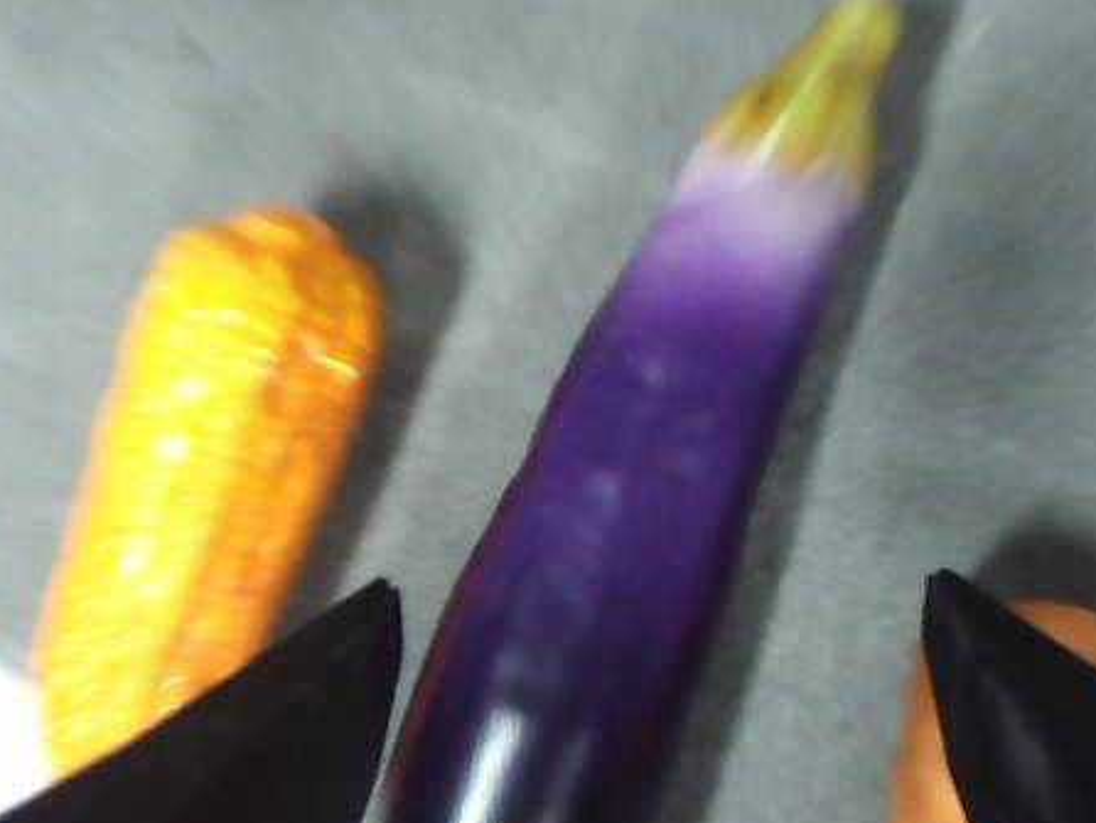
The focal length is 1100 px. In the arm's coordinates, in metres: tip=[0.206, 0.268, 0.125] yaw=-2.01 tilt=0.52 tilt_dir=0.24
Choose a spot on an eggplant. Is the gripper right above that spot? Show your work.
Eggplant: at (642, 475)
Spot straight below the gripper: (836, 512)
Offset right in the picture ≈ -0.023 m
Offset up in the picture ≈ 0.010 m
Picture right, in the arm's axes = (cos(yaw), sin(yaw)) = (cos(-2.01), sin(-2.01)) = (-0.425, -0.905)
Picture up, in the arm's axes = (-sin(yaw), cos(yaw)) = (0.905, -0.425)
Move = offset right · picture right + offset up · picture up = -0.023 · (-0.425, -0.905) + 0.010 · (0.905, -0.425) = (0.019, 0.017) m
Target = tip + move = (0.206, 0.268) + (0.019, 0.017) = (0.225, 0.285) m
Distance to move = √(0.019² + 0.017²) = 0.025 m
Lined up (within 0.02 m)? 0.025 ≥ 0.02, so no
